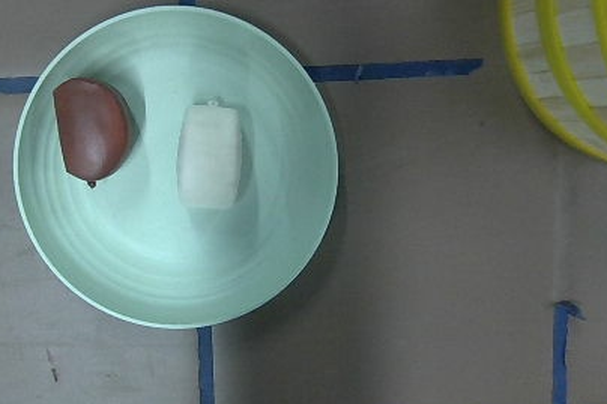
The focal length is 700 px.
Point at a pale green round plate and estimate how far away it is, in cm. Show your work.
Pixel: (158, 263)
Opposite edges: (14, 166), (337, 166)
Size in the image = 337 − 14 = 323 px
Physical size ≈ 19.9 cm
Depth = focal length × physical size / size in the image = 700 × 19.9 / 323 = 43.1 cm
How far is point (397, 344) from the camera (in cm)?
47.3
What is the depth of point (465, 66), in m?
0.45
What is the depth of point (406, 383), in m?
0.48
